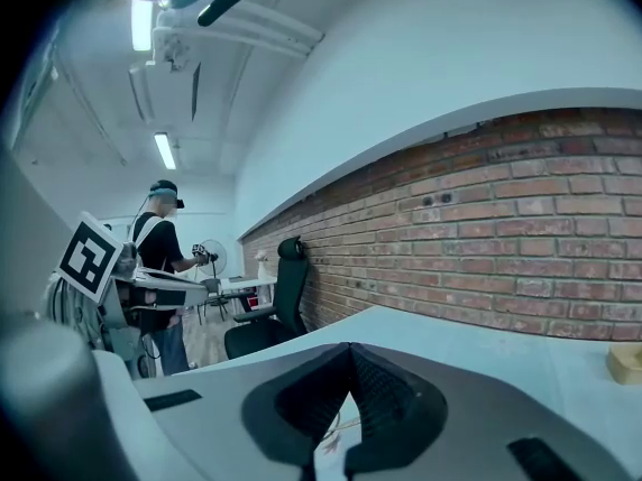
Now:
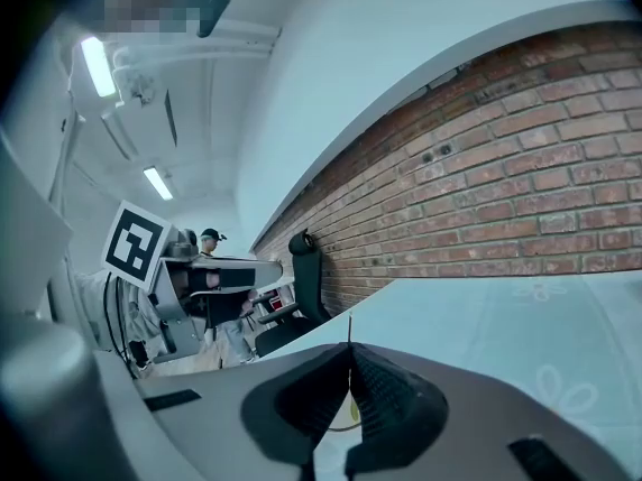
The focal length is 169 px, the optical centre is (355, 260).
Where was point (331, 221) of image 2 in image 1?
[325, 235]
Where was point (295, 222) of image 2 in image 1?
[290, 226]
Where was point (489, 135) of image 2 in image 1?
[490, 194]
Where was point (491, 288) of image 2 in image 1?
[459, 334]
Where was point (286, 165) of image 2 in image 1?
[294, 170]
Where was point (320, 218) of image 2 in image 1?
[315, 229]
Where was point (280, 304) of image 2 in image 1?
[256, 302]
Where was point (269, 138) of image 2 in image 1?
[285, 139]
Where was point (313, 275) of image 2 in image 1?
[297, 282]
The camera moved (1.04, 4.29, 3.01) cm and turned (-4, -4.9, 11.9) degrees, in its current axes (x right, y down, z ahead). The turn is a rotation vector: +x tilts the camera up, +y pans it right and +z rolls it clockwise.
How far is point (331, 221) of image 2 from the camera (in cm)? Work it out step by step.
Same point in image 1: (325, 235)
Lens distortion: small
Without the rotation = (325, 235) rotated by (4, 4.9, -11.9) degrees = (334, 229)
Parallax in y = 229 - 221 = 8 px, too small to triangulate
Depth by eye: about 103.9 cm
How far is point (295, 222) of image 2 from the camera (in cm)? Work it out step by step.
Same point in image 1: (290, 226)
Lens distortion: small
Without the rotation = (290, 226) rotated by (4, 4.9, -11.9) degrees = (299, 227)
Parallax in y = 227 - 222 = 5 px, too small to triangulate
Depth by eye: about 144.9 cm
